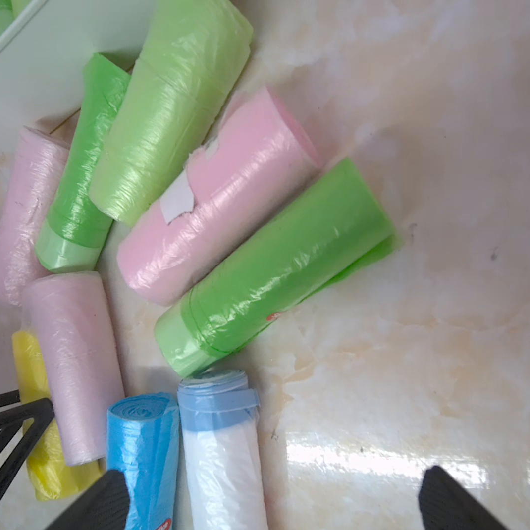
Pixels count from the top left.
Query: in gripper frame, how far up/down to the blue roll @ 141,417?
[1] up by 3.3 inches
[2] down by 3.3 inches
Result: 2
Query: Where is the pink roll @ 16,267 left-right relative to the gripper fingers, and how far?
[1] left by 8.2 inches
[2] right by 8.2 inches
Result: 1
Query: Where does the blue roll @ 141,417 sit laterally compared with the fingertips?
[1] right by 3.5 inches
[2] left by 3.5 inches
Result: 2
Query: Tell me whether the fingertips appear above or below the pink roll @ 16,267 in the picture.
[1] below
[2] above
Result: 1
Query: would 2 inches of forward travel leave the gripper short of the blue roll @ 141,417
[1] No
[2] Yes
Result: 2
